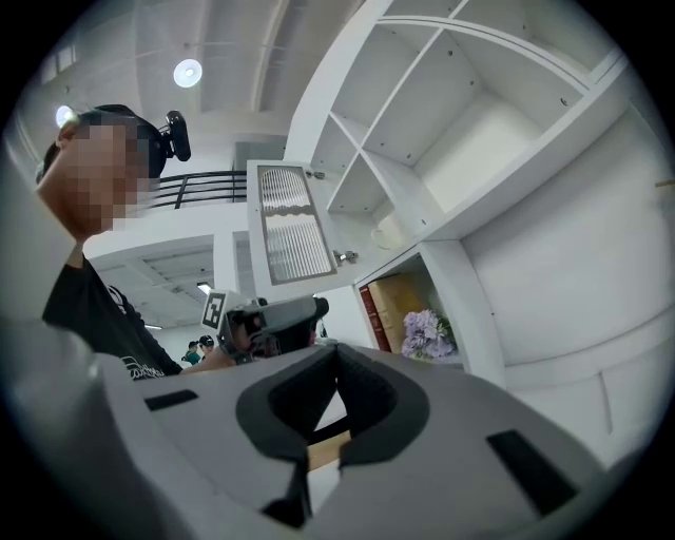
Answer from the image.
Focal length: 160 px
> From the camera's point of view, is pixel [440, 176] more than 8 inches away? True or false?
True.
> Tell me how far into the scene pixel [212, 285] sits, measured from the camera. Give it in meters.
The camera is 2.746 meters from pixel [212, 285].
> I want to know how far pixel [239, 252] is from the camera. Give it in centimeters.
I'd estimate 232.3 centimeters.
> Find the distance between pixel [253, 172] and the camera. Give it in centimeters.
It's 56.7 centimeters away.
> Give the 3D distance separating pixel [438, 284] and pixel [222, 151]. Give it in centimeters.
They're about 412.6 centimeters apart.
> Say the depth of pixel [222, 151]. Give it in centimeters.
It's about 240.1 centimeters away.
